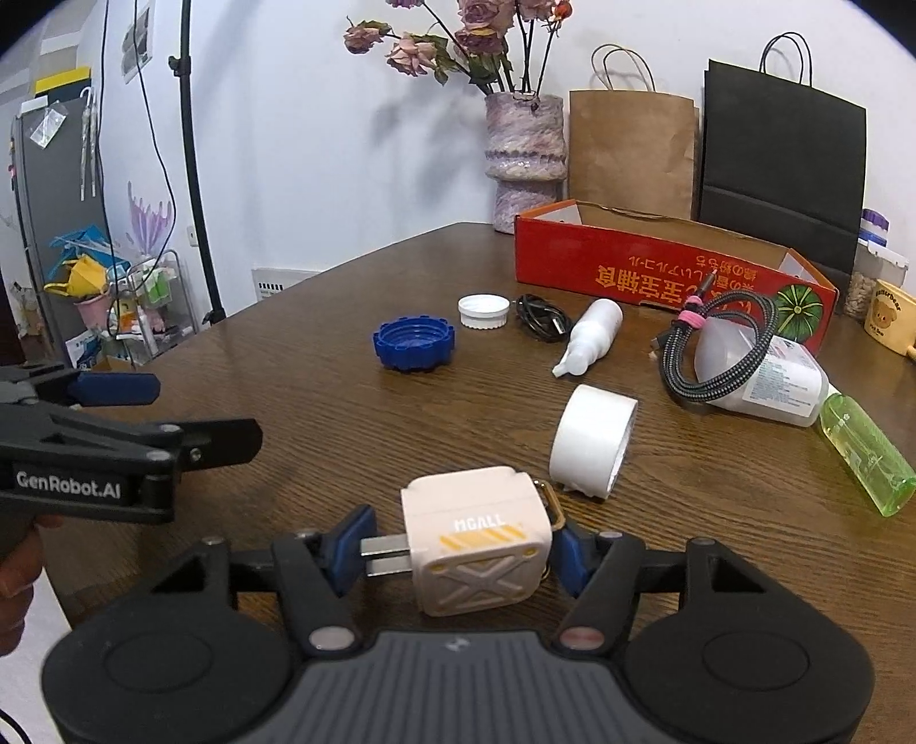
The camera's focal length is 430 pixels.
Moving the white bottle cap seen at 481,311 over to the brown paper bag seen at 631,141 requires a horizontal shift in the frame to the right.
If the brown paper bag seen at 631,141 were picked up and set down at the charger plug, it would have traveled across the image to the left.
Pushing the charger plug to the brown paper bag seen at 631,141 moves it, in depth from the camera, farther
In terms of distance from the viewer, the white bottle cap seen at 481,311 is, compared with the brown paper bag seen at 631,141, closer.
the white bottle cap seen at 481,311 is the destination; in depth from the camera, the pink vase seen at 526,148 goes closer
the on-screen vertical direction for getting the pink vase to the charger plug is down
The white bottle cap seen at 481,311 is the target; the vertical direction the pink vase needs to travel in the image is down.
